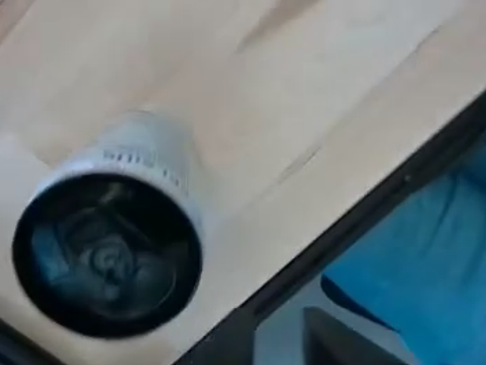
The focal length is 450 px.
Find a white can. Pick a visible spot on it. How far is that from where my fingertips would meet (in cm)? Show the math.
Where the fingertips would meet: at (281, 329), depth ≈ 11.0 cm
White can: at (105, 242), depth ≈ 13.0 cm
Ahead = object depth − fingertip depth = 13.0 − 11.0 = 2.0 cm
Right of the fingertips ≈ -4.9 cm
Down from the fingertips ≈ -2.2 cm
Total distance = √(ahead² + right² + down²) = √(2.0² + (-4.9)² + (-2.2)²) = 5.7 cm
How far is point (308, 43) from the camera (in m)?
0.26
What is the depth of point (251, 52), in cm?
26.0
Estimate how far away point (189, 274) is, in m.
0.14
